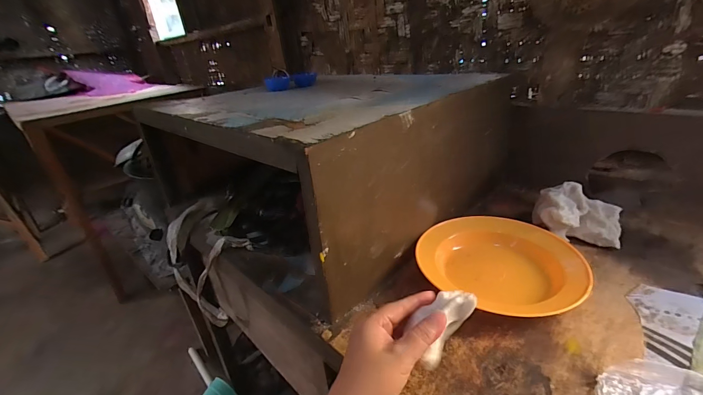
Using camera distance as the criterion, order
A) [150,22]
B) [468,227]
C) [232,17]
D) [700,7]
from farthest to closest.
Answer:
[150,22] → [232,17] → [700,7] → [468,227]

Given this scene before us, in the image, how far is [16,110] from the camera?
1370mm

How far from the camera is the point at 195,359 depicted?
1216 millimetres

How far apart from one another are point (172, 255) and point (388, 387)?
642 millimetres

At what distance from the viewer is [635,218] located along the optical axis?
56.6 cm

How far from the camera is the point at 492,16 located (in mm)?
790

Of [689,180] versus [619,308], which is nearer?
[619,308]

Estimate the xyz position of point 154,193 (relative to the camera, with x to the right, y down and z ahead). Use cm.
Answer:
(-65.2, -1.5, 107.9)

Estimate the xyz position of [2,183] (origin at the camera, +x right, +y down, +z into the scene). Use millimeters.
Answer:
(-1784, -72, 1670)

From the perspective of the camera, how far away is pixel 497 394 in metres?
0.322

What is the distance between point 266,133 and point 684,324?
53.0 cm

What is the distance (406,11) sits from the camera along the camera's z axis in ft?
3.037

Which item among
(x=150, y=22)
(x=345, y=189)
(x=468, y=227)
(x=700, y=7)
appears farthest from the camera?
(x=150, y=22)

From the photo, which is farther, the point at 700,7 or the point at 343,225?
the point at 700,7

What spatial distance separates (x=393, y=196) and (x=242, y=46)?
1488mm

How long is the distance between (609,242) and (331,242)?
1.448 feet

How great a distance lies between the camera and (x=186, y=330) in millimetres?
1452

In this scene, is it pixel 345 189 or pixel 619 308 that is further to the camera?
pixel 619 308

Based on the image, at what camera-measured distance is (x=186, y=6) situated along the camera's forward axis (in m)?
1.568

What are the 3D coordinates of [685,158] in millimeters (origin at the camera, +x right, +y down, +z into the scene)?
(530, -62, 518)

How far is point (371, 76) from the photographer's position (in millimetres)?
814

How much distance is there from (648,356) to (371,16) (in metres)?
1.009

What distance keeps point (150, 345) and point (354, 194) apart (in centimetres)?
152.6
